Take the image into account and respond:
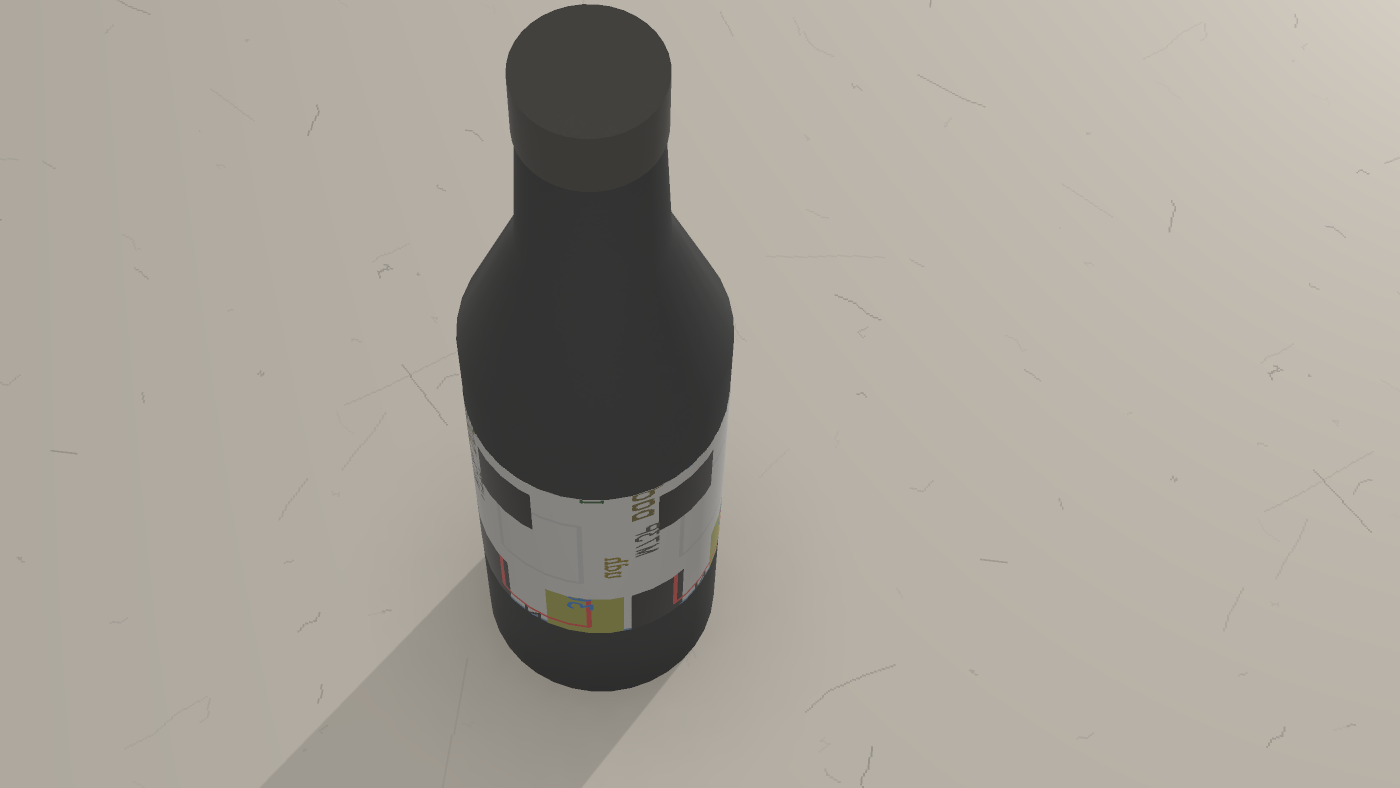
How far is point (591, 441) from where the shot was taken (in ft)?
1.584

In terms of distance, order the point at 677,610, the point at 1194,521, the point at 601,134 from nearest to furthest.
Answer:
1. the point at 601,134
2. the point at 677,610
3. the point at 1194,521

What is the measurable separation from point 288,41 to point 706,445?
0.853 ft

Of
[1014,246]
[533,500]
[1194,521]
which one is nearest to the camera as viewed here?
[533,500]

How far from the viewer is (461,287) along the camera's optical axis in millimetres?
664

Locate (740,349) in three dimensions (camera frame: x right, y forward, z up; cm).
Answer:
(1.1, 65.7, 1.3)

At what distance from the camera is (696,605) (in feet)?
1.931

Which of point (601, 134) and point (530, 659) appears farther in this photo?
point (530, 659)

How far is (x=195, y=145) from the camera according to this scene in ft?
2.246

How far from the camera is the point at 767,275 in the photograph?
66.8cm

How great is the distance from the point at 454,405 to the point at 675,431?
0.555 ft

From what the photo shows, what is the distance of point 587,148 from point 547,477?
0.107 metres

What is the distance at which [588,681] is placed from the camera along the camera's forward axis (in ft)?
1.969

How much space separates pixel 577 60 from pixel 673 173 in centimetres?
26.6

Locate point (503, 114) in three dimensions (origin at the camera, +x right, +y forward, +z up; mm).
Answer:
(-59, 693, 84)

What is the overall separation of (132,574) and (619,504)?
17.5 centimetres

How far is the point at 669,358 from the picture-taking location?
0.475m

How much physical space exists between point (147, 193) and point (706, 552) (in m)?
0.219

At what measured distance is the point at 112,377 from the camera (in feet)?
2.122

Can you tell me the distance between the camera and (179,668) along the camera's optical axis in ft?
1.989

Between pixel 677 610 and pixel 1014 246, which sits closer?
pixel 677 610

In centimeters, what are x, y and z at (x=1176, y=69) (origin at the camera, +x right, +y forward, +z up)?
(14.6, 70.8, 9.9)
